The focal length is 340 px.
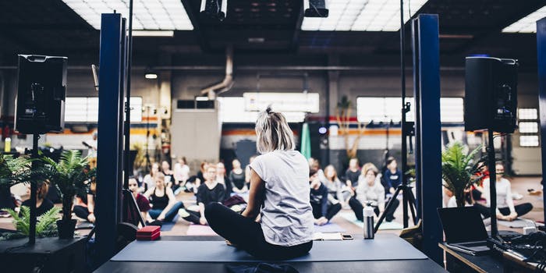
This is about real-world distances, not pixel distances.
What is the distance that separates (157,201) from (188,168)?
4.34m

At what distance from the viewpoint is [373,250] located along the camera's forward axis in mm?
2488

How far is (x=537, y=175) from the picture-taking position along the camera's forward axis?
11883 millimetres

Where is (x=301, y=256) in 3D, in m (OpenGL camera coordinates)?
(0.19, -0.82, -2.30)

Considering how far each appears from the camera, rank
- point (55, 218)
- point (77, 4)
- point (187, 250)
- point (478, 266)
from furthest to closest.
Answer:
point (77, 4) → point (55, 218) → point (187, 250) → point (478, 266)

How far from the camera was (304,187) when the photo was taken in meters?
2.20

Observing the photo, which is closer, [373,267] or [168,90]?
[373,267]

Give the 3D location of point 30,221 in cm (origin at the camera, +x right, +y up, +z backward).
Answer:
(-200, -70, -278)

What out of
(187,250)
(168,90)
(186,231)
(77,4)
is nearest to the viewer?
(187,250)

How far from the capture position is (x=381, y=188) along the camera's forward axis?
603 cm

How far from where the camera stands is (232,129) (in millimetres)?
11391

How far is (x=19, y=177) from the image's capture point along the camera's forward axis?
287 centimetres

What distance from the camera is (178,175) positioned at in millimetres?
9469

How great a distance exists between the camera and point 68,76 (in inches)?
431

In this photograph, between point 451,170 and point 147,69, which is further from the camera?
point 147,69

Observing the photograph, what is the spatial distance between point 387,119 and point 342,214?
573cm

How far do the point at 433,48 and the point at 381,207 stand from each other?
137 inches

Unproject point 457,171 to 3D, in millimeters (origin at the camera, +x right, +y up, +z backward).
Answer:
(1857, -349, -3395)

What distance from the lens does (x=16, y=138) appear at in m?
10.6

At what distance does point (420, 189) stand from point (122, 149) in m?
2.75

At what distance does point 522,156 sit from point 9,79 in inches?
693

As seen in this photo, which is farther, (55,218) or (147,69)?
(147,69)

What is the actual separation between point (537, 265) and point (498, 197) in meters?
4.42
